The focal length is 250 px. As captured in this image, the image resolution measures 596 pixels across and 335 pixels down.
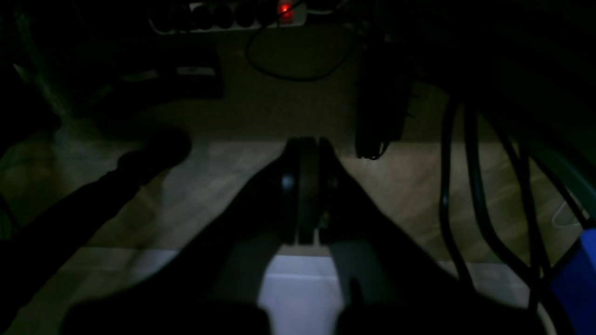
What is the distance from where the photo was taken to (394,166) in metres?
0.856

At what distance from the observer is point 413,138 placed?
0.792 metres

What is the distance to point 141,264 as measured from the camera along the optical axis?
1.162 metres

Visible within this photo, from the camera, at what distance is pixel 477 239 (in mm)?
1067

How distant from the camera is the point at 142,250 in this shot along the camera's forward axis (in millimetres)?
1198

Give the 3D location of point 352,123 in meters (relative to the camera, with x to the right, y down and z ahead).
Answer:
(0.149, -0.140, 0.761)

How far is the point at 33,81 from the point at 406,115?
3.398 feet

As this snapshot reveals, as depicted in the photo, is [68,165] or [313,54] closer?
[313,54]

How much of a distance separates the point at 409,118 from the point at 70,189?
124.6 centimetres

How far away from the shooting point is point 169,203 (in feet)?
3.261

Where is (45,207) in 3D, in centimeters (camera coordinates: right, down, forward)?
(-105.2, 15.2, 101.6)

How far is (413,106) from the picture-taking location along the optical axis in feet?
2.390

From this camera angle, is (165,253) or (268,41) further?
(165,253)

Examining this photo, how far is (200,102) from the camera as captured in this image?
2.407 feet

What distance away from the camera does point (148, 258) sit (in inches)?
46.42

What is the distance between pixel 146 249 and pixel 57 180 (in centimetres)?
46.4

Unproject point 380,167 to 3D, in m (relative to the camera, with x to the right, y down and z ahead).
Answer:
(0.263, -0.010, 0.860)

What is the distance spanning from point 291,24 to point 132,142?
663 millimetres

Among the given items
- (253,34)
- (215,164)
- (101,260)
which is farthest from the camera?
(101,260)

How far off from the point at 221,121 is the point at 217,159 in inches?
5.78

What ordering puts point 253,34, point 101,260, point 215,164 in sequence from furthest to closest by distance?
point 101,260 > point 215,164 > point 253,34

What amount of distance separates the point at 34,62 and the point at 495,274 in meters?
1.780
